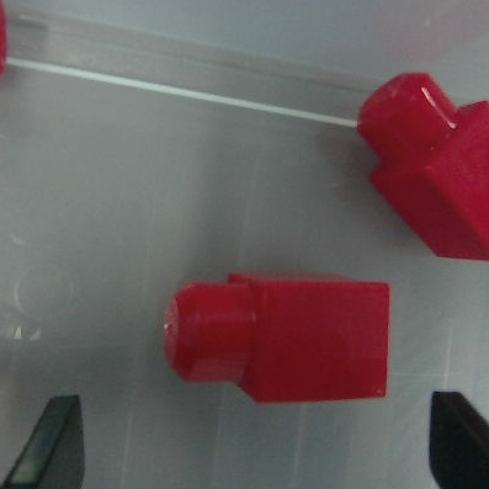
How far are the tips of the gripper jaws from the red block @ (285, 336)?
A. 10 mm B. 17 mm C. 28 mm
C
